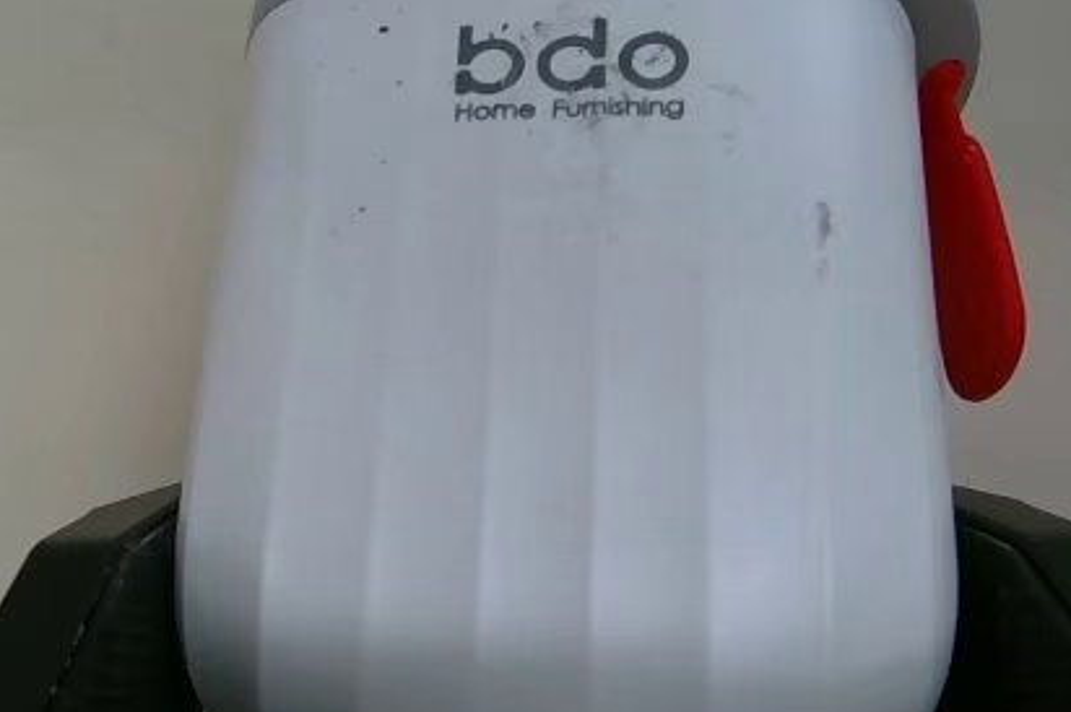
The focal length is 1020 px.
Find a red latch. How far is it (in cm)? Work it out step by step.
Position in the image: (976, 271)
Edge pixels: (956, 62), (990, 396)
Size in pixels = √((990 - 956)² + (396 - 62)²) = 336 px
Physical size ≈ 3.1 cm
Depth = focal length · physical size / size in pixels = 1020 · 3.1 / 336 = 9.4 cm
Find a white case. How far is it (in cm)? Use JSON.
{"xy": [570, 526], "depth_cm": 6.7}
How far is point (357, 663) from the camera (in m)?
0.067
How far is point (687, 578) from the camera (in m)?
0.065
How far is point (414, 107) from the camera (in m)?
0.082
